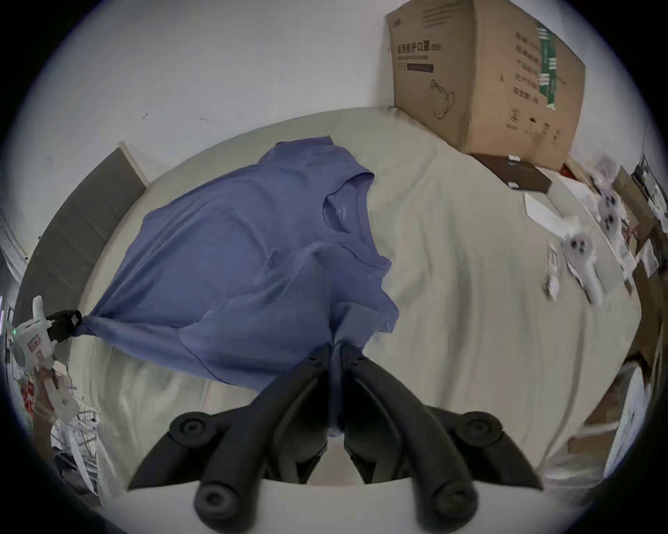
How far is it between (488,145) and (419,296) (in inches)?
19.21

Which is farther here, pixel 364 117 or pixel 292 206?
pixel 364 117

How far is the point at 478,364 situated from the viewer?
0.14m

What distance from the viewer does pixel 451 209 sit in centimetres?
25.5

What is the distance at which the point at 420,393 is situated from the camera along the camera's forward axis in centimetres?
13.9

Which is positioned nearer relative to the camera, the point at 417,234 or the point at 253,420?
the point at 253,420

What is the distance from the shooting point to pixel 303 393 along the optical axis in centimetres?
6.6

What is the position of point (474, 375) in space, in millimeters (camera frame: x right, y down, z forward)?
(130, 100, 135)

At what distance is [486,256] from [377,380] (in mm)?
227

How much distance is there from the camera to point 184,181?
0.54 metres

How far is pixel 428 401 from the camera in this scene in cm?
13.3

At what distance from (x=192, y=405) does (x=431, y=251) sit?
1.097 feet

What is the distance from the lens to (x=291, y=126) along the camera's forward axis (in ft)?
2.10

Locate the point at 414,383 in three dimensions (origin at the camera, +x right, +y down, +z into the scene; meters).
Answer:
(0.071, 0.101, 0.145)

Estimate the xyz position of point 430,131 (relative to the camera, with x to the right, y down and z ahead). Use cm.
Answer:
(29.2, -41.1, 45.9)

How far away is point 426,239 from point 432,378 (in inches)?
6.38

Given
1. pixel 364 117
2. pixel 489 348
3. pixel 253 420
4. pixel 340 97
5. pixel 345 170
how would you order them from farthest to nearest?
pixel 340 97
pixel 364 117
pixel 345 170
pixel 489 348
pixel 253 420

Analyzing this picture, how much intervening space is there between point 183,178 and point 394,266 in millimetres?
805

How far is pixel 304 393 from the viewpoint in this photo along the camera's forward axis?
0.07 meters

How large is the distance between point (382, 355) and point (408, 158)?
1.245 feet

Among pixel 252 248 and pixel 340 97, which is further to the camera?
pixel 340 97

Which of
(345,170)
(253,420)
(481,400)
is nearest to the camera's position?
(253,420)

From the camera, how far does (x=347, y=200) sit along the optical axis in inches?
10.13
